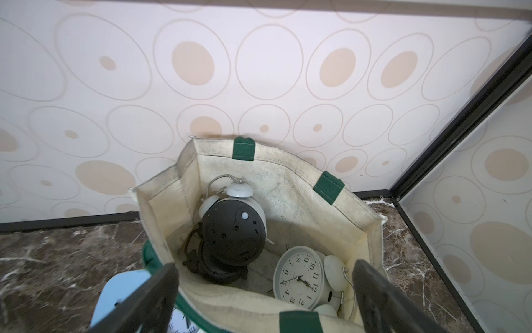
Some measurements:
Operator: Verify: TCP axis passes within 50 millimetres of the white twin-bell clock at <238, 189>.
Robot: no
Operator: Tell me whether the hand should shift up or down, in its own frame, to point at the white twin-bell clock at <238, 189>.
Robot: The gripper should go down.
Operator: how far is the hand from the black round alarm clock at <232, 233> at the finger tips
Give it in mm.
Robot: About 254 millimetres.
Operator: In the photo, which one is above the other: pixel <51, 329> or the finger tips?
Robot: The finger tips appear above pixel <51, 329> in the photo.
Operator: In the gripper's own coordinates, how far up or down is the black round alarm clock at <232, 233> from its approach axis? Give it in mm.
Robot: Move the gripper 163 millimetres down.
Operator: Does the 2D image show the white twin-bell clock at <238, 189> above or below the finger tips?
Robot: In the 2D image, the white twin-bell clock at <238, 189> is above the finger tips.
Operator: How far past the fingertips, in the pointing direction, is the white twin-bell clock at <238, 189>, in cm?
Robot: Still 21.8 centimetres.
